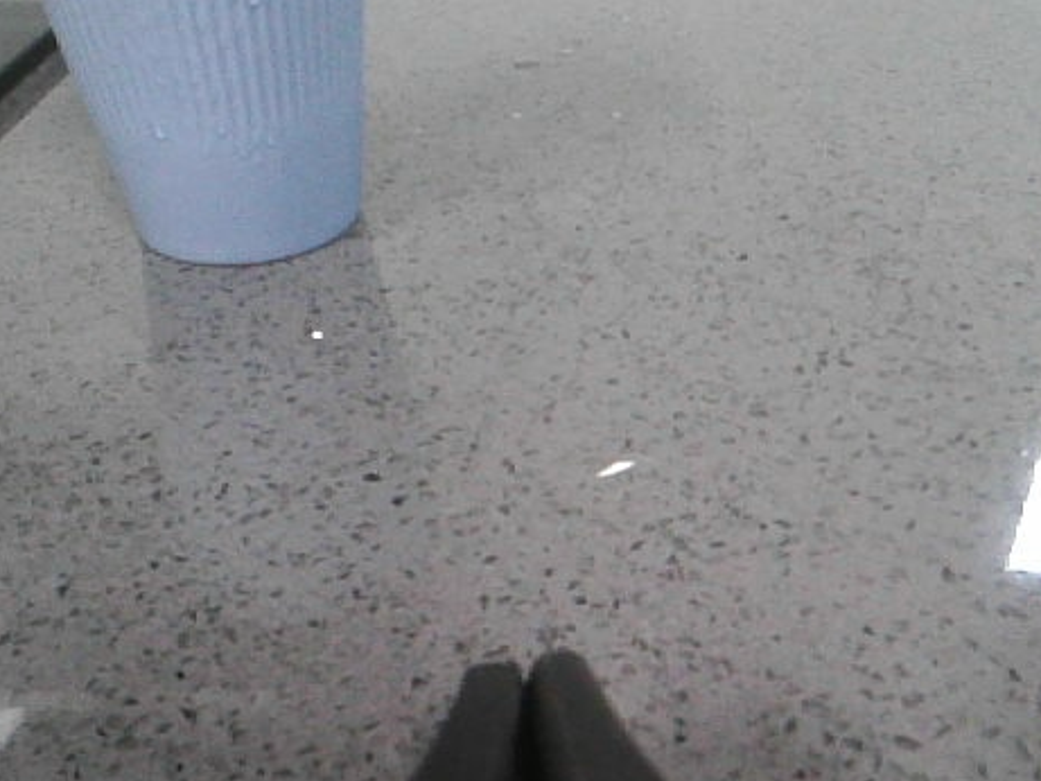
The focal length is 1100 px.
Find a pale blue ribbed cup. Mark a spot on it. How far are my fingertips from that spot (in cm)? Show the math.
Where the fingertips would meet: pixel (537, 741), depth ≈ 11.7 cm
Pale blue ribbed cup: pixel (208, 37), depth ≈ 22.5 cm
Ahead = object depth − fingertip depth = 22.5 − 11.7 = 10.8 cm
Right of the fingertips ≈ -6.6 cm
Down from the fingertips ≈ -11.4 cm
Straight-line distance = √(ahead² + right² + down²) = √(10.8² + (-6.6)² + (-11.4)²) = 17.0 cm
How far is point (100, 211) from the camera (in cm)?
29.3
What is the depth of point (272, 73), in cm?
23.2
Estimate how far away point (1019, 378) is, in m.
0.226
